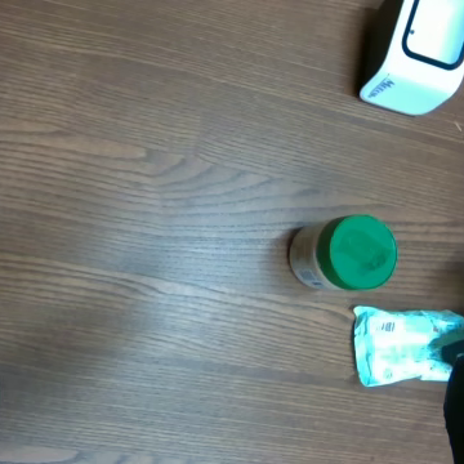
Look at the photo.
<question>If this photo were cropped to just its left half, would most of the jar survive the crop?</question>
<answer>no</answer>
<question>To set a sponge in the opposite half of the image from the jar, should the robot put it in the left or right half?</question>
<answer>left</answer>
